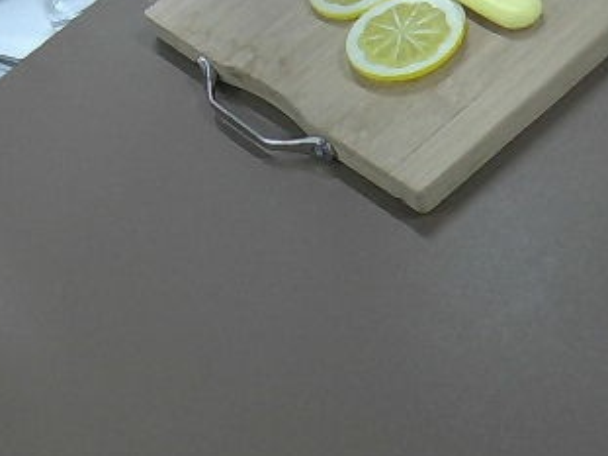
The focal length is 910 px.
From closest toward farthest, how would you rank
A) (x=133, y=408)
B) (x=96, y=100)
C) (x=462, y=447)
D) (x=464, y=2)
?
1. (x=462, y=447)
2. (x=133, y=408)
3. (x=464, y=2)
4. (x=96, y=100)

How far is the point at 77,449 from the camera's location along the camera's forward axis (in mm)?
395

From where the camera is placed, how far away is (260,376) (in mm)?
391

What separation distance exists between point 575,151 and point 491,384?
0.121m

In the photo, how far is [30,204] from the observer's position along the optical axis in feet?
1.656

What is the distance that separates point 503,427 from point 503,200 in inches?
4.34

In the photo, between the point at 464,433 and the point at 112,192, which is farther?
the point at 112,192

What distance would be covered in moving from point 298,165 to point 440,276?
0.105m

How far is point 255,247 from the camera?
0.437m

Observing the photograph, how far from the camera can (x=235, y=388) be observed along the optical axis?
39.1cm

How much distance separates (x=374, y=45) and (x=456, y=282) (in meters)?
0.135

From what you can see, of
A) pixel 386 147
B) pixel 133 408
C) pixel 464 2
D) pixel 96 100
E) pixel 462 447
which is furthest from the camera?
pixel 96 100

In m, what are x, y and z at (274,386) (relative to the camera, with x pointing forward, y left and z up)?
(0.386, 0.012, -0.068)

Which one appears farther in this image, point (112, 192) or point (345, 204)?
point (112, 192)

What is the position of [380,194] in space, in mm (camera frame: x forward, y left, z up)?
(435, -36, 15)

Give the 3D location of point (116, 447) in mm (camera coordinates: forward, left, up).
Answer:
(390, 83, -96)

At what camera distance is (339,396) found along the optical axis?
374 mm

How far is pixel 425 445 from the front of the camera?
35.0cm

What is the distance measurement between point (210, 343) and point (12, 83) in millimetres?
264

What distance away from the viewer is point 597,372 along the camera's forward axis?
0.349 meters

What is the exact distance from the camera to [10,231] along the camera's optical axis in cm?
49.6

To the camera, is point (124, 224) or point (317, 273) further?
point (124, 224)

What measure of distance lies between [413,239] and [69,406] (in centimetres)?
17.6
